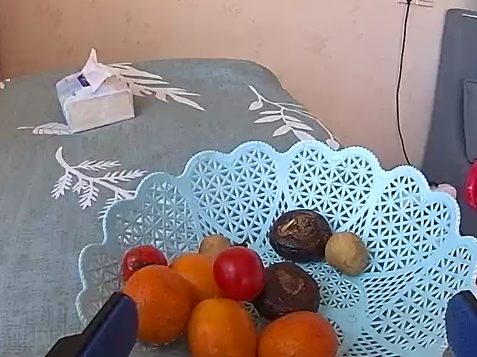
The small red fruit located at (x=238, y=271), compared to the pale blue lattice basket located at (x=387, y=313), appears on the left side in the image.
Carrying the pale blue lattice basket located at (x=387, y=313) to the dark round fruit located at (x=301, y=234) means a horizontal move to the left in the frame.
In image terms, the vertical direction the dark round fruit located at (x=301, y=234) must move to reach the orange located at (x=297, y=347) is down.
